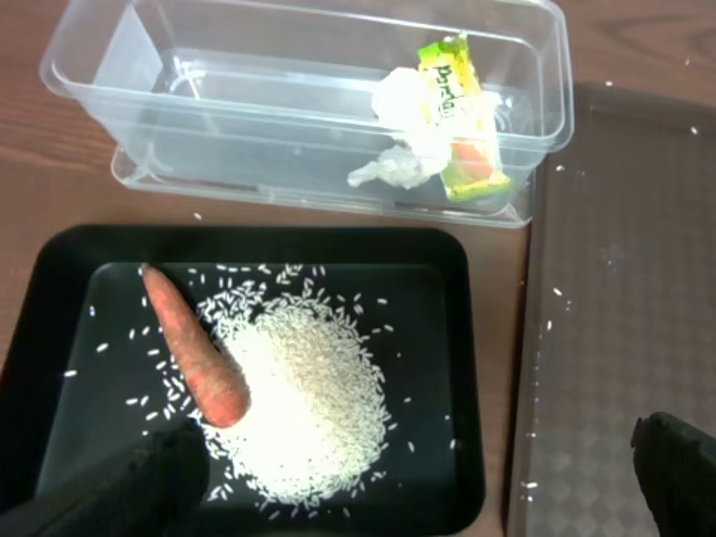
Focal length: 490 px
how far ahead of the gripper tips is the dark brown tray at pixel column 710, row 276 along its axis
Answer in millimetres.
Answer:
269 millimetres.
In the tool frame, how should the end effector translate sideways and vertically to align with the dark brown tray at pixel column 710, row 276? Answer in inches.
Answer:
9.1 inches right / 3.9 inches down.
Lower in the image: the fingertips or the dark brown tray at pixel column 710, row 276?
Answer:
The fingertips.
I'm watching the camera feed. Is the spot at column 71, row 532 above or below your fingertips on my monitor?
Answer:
Below.
